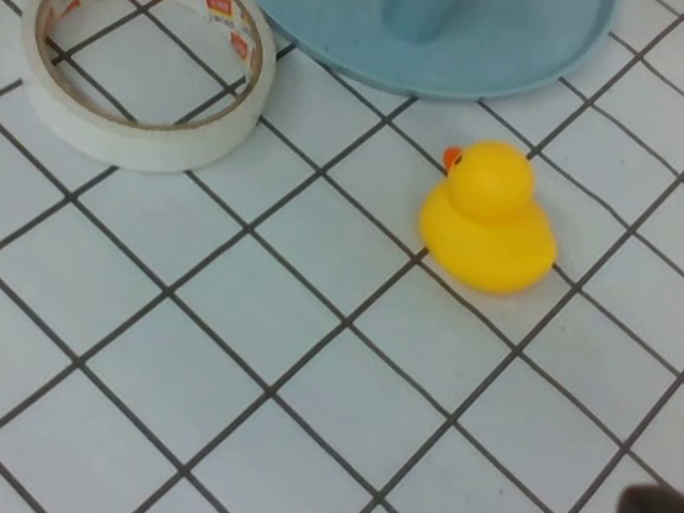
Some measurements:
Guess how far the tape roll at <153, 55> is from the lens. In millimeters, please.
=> Roughly 397 mm
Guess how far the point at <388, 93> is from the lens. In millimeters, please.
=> Roughly 422 mm
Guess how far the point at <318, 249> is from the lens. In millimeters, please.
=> Roughly 376 mm
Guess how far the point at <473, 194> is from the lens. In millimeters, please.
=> Roughly 366 mm
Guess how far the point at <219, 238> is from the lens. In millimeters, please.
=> Roughly 366 mm
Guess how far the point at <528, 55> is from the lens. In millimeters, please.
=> Roughly 449 mm
